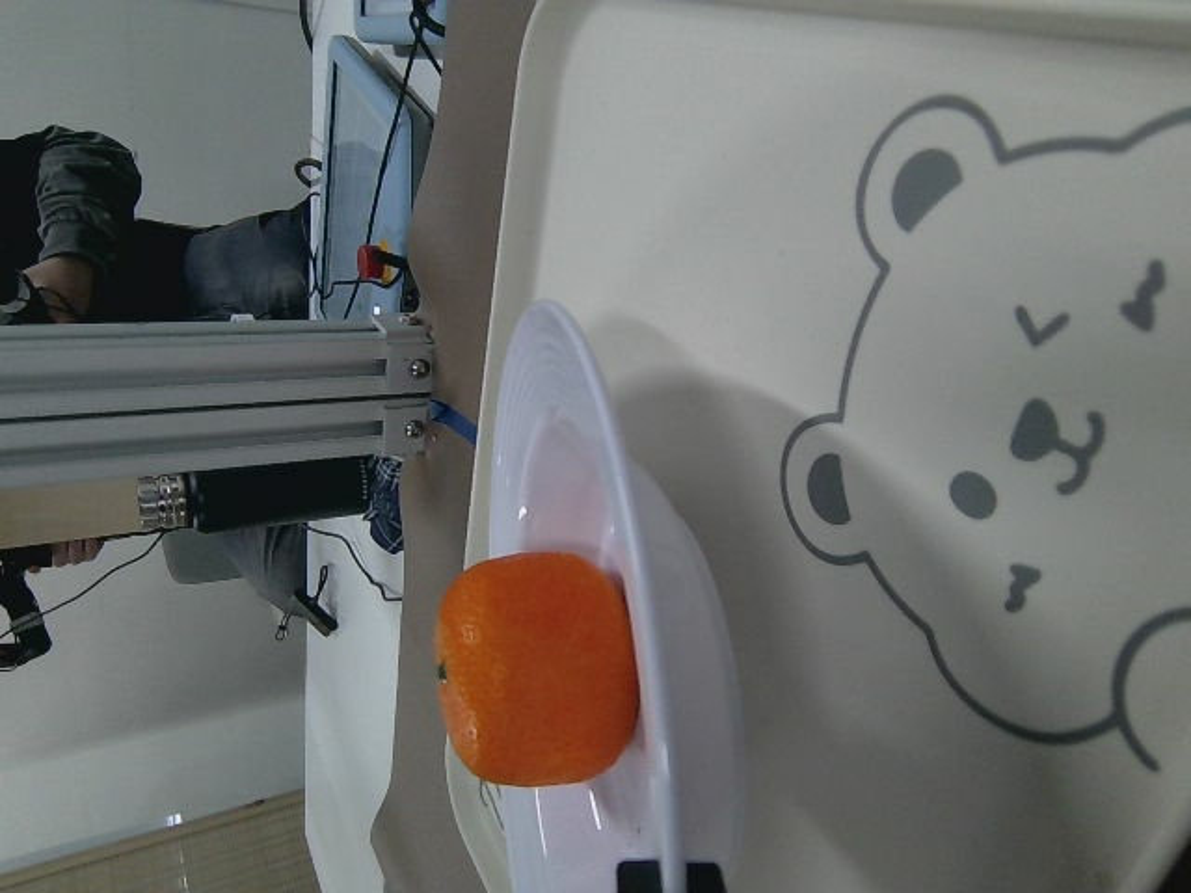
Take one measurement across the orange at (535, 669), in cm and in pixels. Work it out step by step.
Actual size ≈ 5.7 cm
Opposite edges: (523, 553), (548, 784)
Size in the image = √((548 − 523)² + (784 − 553)²) = 232 px
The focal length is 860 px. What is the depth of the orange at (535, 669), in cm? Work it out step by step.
Depth = focal length × actual size / size in the image = 860 × 5.7 / 232 = 21.1 cm
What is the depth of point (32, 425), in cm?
34.8
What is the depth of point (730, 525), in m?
0.237
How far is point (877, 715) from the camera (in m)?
0.196
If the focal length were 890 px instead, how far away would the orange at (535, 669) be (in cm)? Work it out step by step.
Depth = focal length × actual size / size in the image = 890 × 5.7 / 232 = 21.9 cm
